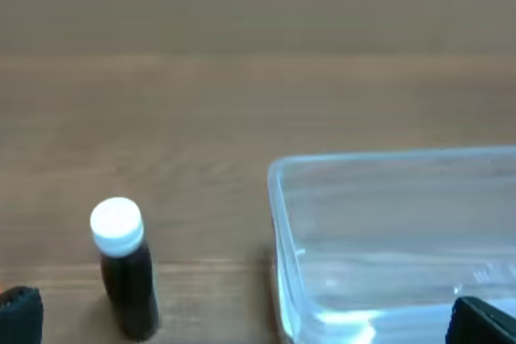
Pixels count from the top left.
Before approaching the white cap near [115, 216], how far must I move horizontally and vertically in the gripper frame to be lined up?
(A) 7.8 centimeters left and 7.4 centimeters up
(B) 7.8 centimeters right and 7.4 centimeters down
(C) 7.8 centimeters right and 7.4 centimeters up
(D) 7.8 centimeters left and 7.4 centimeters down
D
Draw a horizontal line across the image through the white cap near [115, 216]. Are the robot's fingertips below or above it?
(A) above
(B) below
B
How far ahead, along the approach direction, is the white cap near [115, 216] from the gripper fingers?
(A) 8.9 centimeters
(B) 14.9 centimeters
B
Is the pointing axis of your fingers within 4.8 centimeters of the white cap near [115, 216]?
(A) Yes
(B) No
B
